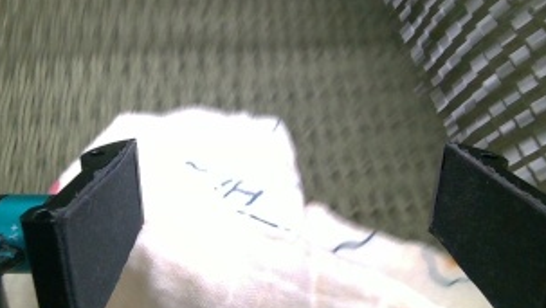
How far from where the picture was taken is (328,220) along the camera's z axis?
190mm

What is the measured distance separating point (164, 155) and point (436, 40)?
17.4 cm

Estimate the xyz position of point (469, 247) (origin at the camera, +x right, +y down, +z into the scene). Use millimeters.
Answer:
(44, 21, 92)

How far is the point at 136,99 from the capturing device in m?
0.200

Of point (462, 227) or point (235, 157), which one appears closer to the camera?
point (462, 227)

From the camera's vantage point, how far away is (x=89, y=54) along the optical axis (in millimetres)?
209

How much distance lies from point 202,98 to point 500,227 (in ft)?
0.518

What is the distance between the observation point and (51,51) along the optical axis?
0.677ft

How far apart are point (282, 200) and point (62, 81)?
0.429ft

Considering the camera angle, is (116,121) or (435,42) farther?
(435,42)

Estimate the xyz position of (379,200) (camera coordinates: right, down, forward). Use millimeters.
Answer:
(52, 23, 197)

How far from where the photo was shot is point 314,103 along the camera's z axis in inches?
8.55

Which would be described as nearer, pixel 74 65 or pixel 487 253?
pixel 487 253

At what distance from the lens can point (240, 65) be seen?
0.221 meters

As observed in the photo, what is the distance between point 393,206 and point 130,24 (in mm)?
177

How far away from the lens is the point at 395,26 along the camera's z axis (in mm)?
257

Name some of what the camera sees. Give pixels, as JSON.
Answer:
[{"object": "cloth", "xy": [245, 244]}]

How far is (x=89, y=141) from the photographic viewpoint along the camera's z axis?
18.6 centimetres
